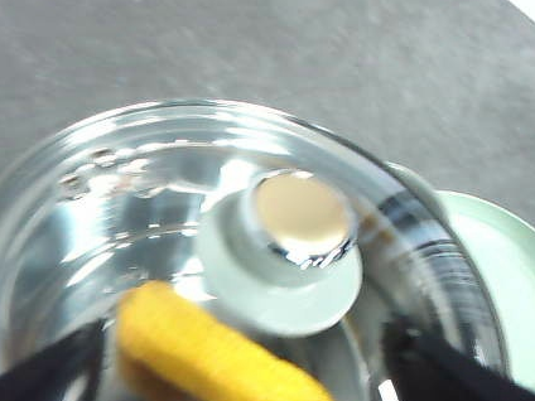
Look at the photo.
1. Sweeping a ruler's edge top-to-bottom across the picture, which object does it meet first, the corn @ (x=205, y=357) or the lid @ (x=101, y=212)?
the lid
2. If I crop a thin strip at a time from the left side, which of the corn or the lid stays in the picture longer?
the corn
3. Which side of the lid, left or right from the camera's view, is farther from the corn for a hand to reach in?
left
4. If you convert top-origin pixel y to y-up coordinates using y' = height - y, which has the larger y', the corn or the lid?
the lid
